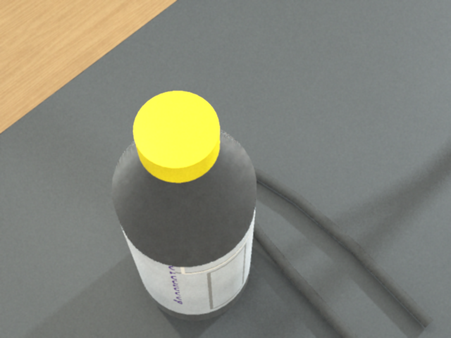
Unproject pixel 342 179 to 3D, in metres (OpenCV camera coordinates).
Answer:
(0.068, 0.006, 0.441)

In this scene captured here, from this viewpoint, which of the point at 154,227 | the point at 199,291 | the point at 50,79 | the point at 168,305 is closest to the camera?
the point at 154,227

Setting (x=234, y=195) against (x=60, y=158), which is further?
(x=60, y=158)

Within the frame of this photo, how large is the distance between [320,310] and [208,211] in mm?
142

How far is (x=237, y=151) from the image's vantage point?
303 millimetres

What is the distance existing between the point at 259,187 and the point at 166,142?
0.601 feet

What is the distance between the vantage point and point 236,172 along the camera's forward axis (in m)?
0.295

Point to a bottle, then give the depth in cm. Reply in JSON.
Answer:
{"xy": [187, 206], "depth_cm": 28.3}

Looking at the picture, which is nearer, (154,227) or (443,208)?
(154,227)

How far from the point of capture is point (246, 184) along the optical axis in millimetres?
302

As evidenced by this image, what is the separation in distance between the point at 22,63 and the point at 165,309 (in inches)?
41.51

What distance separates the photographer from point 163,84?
46.7 cm

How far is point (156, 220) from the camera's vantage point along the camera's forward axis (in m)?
0.289

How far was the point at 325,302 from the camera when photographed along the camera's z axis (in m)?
0.406

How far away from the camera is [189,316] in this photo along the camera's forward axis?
15.70 inches

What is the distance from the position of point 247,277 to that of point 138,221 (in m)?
0.128

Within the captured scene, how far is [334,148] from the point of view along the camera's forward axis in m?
0.449

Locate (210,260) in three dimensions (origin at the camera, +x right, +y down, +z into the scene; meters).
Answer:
(-0.006, 0.038, 0.313)
